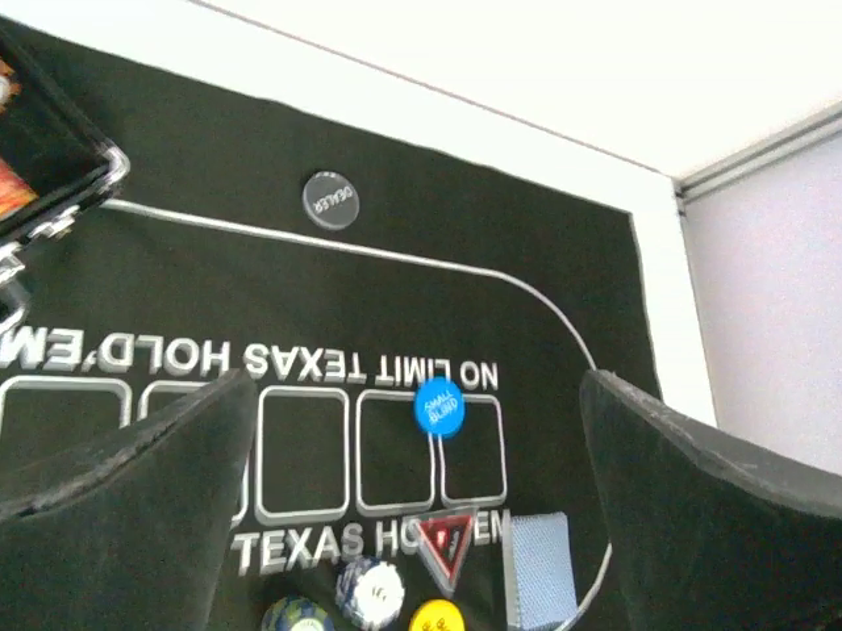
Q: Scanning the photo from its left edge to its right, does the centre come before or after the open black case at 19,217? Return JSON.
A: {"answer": "after"}
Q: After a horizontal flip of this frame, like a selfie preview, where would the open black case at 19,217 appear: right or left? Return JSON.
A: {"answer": "right"}
